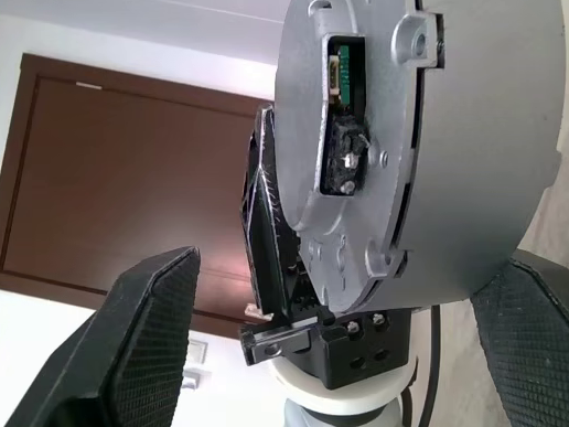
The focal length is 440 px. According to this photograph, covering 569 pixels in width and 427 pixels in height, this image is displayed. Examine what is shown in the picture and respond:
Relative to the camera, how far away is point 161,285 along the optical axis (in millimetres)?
77

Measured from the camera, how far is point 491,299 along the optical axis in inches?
3.35

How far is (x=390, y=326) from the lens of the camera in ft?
0.533

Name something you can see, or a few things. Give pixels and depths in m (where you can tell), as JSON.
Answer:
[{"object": "fine cross-hatched grip texture", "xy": [147, 354], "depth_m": 0.069}, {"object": "dark brown panelled door", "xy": [110, 184]}]

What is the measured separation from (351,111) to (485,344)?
5.4 centimetres

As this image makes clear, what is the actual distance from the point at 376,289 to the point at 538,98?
0.140ft

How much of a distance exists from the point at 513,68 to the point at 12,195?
1.340 metres

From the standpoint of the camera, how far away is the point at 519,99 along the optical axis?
69 millimetres

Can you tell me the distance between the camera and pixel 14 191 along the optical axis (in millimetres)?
1168

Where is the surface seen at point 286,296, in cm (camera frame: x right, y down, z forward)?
(0.1, 3.1, 16.1)

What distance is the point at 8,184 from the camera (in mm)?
1168

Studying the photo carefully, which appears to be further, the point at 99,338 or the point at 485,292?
the point at 485,292

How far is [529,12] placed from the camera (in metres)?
0.069

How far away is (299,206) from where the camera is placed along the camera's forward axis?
0.096 m

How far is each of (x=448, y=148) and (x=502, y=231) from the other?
2.0cm

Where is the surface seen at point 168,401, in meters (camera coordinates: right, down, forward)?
(-0.021, 0.034, 0.079)
